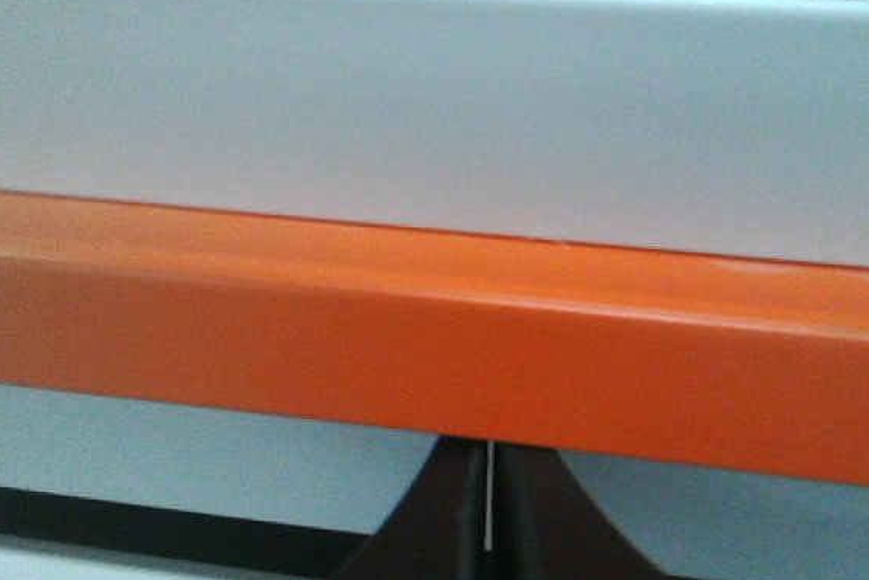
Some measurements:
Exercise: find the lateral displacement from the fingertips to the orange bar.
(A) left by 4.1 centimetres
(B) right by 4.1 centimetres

B

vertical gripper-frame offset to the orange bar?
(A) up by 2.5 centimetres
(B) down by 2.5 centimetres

A

